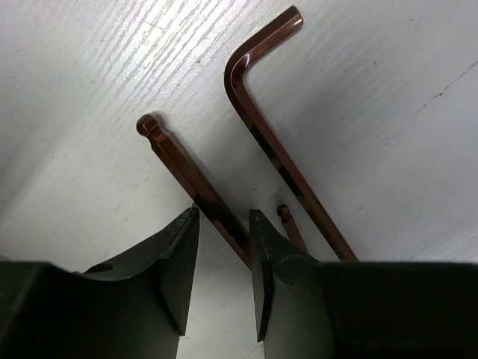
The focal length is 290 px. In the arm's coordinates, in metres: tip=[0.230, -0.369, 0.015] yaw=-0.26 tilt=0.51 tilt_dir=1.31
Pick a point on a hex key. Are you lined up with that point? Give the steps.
Hex key: at (184, 171)
Where the gripper would land: (222, 215)
Offset right in the image ≈ -0.017 m
Offset up in the image ≈ 0.025 m
Image right, in the arm's axes = (cos(yaw), sin(yaw)) = (cos(-0.26), sin(-0.26)) = (0.966, -0.257)
Image up, in the arm's axes = (-sin(yaw), cos(yaw)) = (0.257, 0.966)
Move = offset right × image right + offset up × image up = -0.017 × (0.966, -0.257) + 0.025 × (0.257, 0.966) = (-0.010, 0.029) m
New position = tip + move = (0.230, -0.369) + (-0.010, 0.029) = (0.220, -0.340) m
Distance to move = √((-0.010)² + 0.029²) = 0.031 m
Lined up (within 0.02 m)? 0.031 ≥ 0.02, so no
